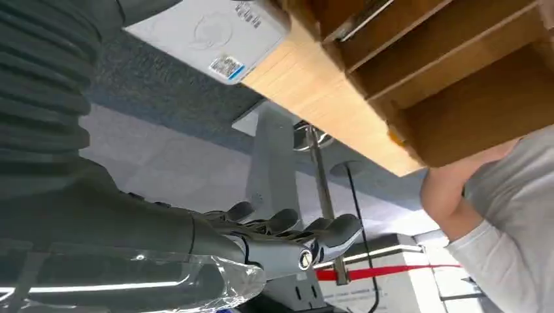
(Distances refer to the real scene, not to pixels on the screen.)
pixel column 477, row 75–pixel column 455, row 241 distance: 55.9 centimetres.
pixel column 455, row 241 to pixel column 477, row 75 depth separation: 42.7 centimetres.
straight-line distance pixel column 388, row 112 to pixel column 510, row 191: 67.8 centimetres.
